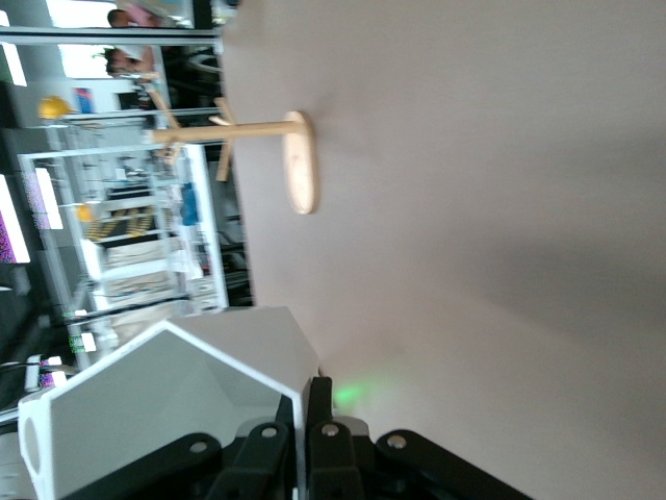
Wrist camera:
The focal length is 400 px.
farther of the cup @ (167, 418) and point (196, 473):
The cup @ (167, 418)
point (587, 77) vs point (281, 80) closest:
Point (587, 77)
point (196, 473) ↔ the cup @ (167, 418) distance:
0.07m
camera-to-point (363, 202) distance:
0.67m
closer to camera (point (394, 257) vs point (590, 219)):
Point (590, 219)
